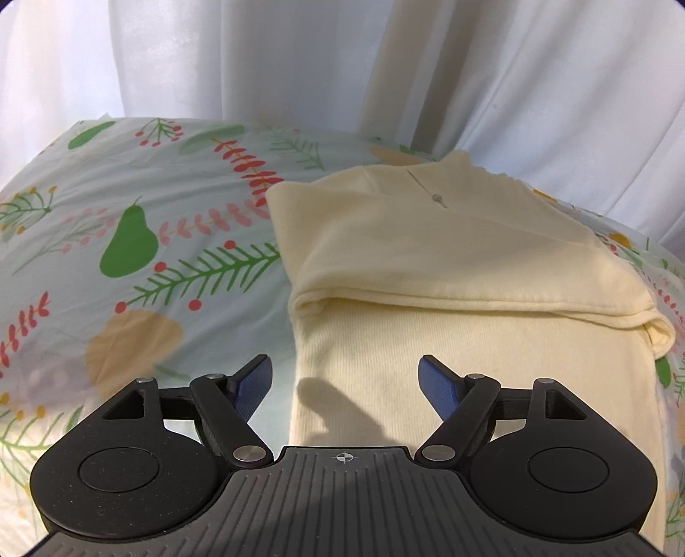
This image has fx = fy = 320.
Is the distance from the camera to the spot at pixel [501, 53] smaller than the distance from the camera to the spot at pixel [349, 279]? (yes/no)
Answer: no
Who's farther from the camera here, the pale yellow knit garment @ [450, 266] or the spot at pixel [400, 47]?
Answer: spot at pixel [400, 47]
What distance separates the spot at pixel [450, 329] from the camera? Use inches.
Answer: 9
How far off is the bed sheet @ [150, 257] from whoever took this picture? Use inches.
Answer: 9
